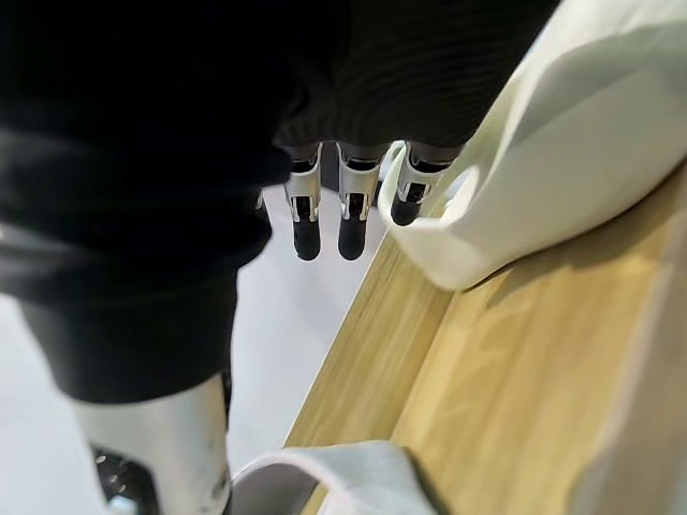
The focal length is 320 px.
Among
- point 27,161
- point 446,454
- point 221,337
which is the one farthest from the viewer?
point 446,454

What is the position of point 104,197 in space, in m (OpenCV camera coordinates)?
(-0.030, -0.009, 0.042)

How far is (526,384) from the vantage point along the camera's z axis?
0.409 ft

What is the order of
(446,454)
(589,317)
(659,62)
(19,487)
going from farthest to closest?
(19,487), (446,454), (589,317), (659,62)

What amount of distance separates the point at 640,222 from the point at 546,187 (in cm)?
3.3

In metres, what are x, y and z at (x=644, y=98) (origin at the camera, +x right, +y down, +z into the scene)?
(0.094, -0.052, 0.096)

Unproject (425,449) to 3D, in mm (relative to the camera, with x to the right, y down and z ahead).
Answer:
(49, 97, 175)

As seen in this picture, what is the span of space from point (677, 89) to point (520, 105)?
0.04 metres

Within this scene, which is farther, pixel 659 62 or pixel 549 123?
pixel 549 123

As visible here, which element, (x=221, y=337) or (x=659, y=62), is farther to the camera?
(x=659, y=62)

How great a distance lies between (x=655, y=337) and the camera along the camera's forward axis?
90mm

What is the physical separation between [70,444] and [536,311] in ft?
1.56

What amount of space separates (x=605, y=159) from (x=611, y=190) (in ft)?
0.04

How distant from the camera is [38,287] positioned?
0.04 metres

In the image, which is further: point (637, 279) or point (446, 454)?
point (446, 454)

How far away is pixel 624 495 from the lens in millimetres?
79

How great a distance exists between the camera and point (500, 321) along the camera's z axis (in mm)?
169

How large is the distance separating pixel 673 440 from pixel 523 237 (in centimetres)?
10.1

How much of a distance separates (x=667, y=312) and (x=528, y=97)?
0.08 metres

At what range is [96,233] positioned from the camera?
43 mm

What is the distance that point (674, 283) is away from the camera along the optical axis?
0.09 m

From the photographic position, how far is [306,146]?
0.08 m

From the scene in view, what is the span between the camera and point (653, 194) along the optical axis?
0.387 feet
